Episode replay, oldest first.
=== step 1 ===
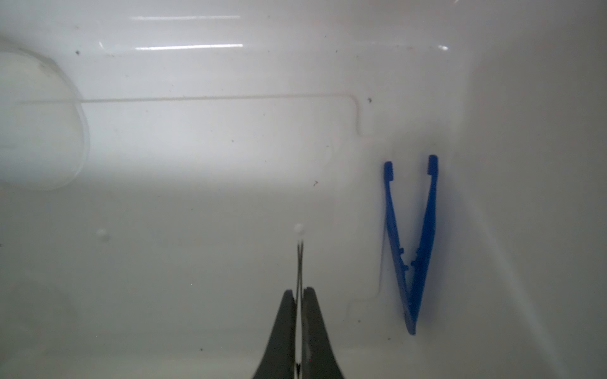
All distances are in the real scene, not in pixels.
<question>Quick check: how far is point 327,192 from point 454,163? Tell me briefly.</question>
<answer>Approximately 6.8 cm.</answer>
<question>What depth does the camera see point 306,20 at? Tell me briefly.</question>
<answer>Somewhere near 9.4 cm.</answer>
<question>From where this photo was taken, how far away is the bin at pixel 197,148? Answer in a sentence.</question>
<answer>I'd say 10.9 cm.</answer>
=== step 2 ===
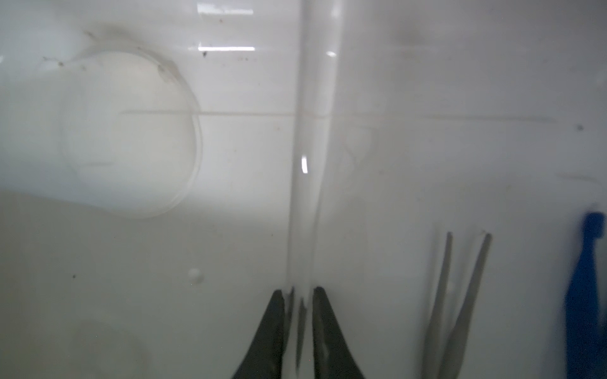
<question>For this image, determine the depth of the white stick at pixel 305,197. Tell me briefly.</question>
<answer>Approximately 8.7 cm.</answer>
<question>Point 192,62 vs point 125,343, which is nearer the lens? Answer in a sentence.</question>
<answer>The nearer one is point 192,62.</answer>
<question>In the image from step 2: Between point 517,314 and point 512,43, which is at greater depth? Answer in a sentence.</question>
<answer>The more distant is point 517,314.</answer>
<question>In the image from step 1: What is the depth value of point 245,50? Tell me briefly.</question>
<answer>Roughly 9.7 cm from the viewpoint.</answer>
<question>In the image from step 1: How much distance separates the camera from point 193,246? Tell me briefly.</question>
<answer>Depth: 12.4 cm.</answer>
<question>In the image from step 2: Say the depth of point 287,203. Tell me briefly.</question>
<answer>8.9 cm from the camera.</answer>
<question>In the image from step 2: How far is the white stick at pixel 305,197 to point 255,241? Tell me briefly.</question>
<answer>Around 3.0 cm.</answer>
